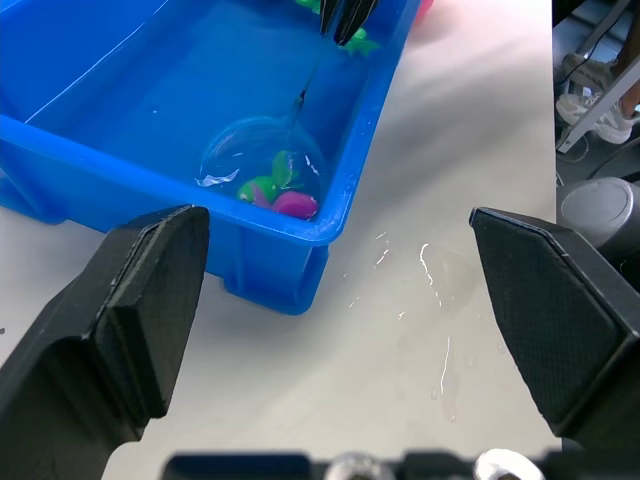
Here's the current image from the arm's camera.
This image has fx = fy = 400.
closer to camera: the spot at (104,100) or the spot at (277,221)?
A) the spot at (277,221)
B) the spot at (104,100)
A)
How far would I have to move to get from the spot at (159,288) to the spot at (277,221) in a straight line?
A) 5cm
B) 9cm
B)
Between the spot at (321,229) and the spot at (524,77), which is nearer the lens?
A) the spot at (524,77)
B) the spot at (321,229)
B)
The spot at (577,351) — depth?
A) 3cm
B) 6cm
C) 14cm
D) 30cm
B)
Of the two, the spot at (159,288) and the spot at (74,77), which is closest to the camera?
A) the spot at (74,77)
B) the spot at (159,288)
B)
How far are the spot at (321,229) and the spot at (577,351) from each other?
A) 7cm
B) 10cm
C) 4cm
B)
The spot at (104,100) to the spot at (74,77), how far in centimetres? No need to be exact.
2cm
